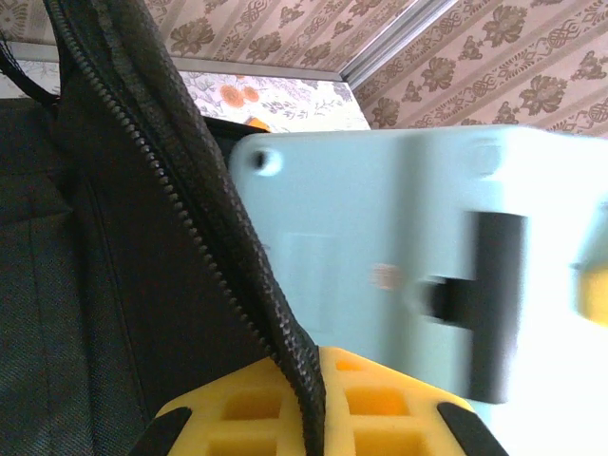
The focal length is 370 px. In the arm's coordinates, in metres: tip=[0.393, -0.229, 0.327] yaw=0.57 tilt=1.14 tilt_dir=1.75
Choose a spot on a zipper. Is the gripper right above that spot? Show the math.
Zipper: pixel (300, 363)
Where the gripper would land: (80, 423)
Offset right in the image ~ -0.022 m (as if seen from straight overhead; perspective puts the point's pixel right of the landing spot)
Offset up in the image ~ -0.006 m (as if seen from straight overhead; perspective puts the point's pixel above the landing spot)
Image right, in the arm's axes = (cos(yaw), sin(yaw)) = (cos(0.57), sin(0.57)) = (0.842, 0.540)
Image up, in the arm's axes = (-sin(yaw), cos(yaw)) = (-0.540, 0.842)
Move = offset right * image right + offset up * image up = -0.022 * (0.842, 0.540) + (-0.006) * (-0.540, 0.842) = (-0.015, -0.017) m
Target = tip + move = (0.393, -0.229) + (-0.015, -0.017) = (0.378, -0.246) m
Length of the move = sqrt((-0.015)**2 + (-0.017)**2) = 0.023 m
Lined up (within 0.02 m)? 0.023 >= 0.02, so no
